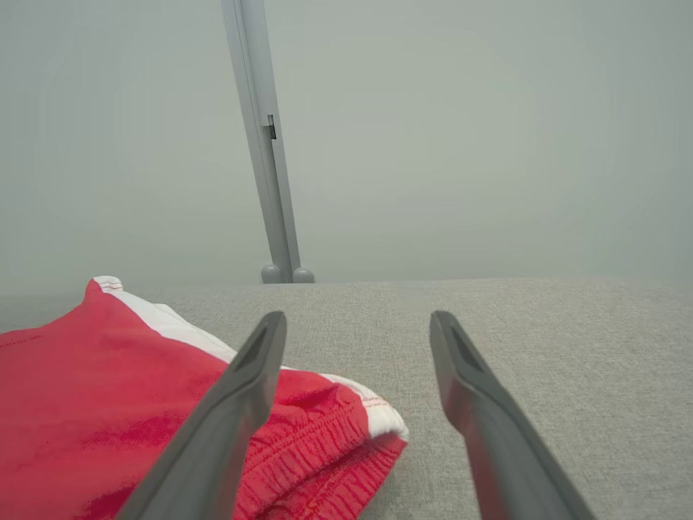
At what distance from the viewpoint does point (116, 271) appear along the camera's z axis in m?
0.725

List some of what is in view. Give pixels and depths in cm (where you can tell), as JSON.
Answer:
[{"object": "garment", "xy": [68, 404]}, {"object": "vertical metal post", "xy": [268, 158], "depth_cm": 61.4}]

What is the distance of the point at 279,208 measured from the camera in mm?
652

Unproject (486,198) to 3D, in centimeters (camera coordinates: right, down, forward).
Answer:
(23.0, -10.1, 59.5)

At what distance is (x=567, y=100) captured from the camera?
525 millimetres

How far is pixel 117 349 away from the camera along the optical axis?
24.9 centimetres

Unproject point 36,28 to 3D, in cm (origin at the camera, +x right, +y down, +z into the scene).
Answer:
(-47.5, -35.5, 54.9)

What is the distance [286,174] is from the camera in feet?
1.992

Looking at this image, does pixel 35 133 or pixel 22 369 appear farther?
pixel 35 133

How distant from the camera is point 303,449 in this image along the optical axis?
0.129m

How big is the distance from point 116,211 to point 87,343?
49.0cm

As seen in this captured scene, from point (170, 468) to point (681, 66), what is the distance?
0.729 meters

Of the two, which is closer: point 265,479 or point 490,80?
point 265,479

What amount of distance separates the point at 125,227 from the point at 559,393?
0.744 metres

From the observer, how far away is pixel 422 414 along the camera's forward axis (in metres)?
0.190

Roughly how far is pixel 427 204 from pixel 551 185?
0.199 meters

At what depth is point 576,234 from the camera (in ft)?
1.990
